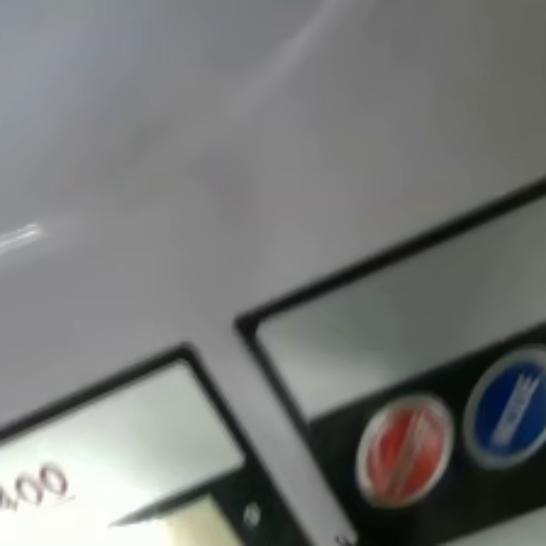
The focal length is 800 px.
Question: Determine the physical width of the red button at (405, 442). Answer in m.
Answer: 0.011 metres

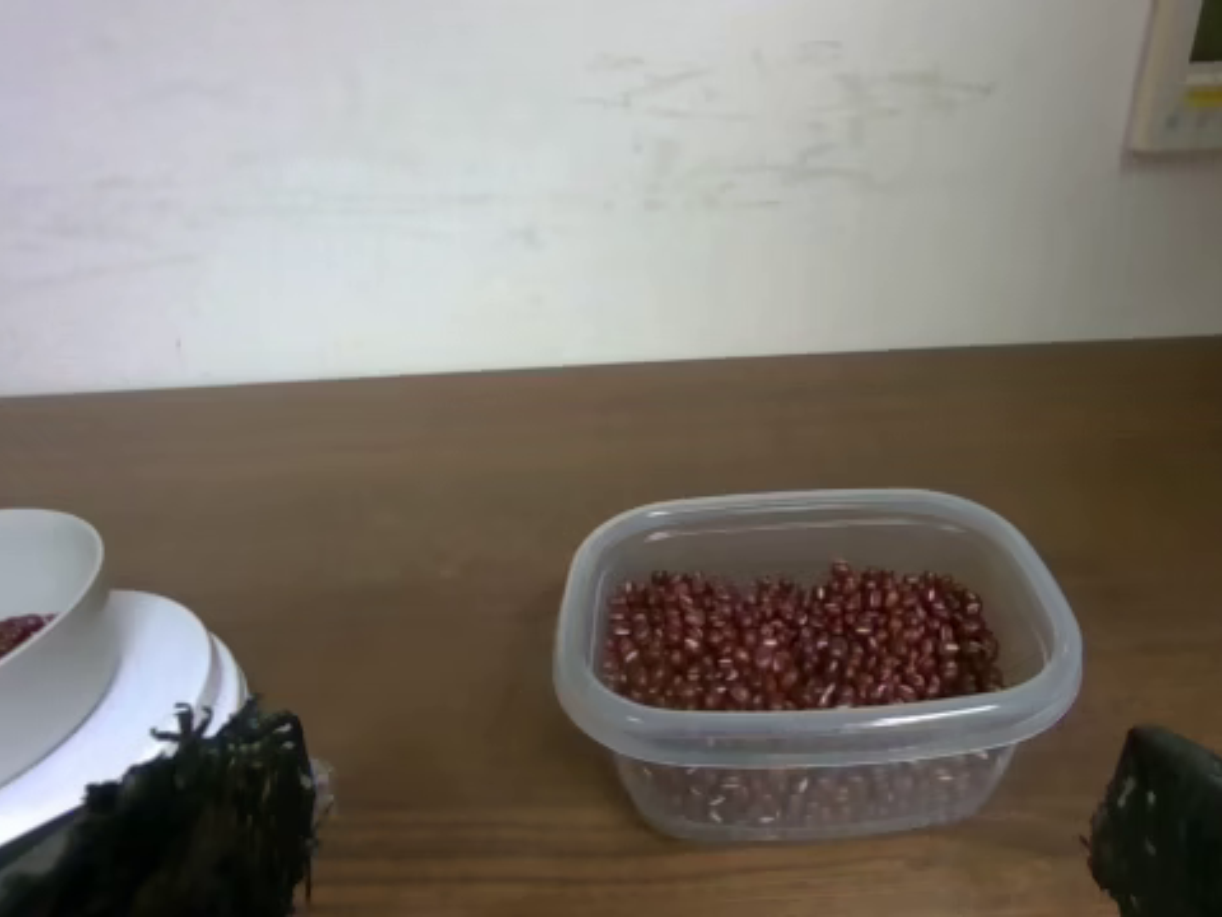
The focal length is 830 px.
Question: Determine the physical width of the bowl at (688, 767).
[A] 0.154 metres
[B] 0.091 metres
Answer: [A] 0.154 metres

